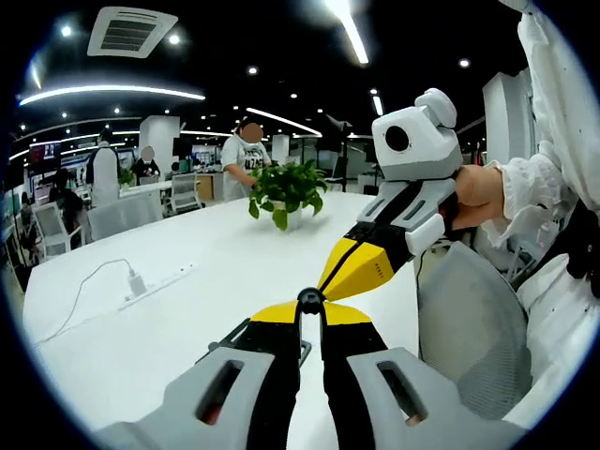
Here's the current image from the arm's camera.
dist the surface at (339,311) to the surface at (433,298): 38.4cm
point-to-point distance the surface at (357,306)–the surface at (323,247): 30.7cm
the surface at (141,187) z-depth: 262.0cm
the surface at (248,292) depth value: 42.5cm
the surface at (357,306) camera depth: 39.5cm
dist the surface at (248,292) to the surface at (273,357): 40.7cm
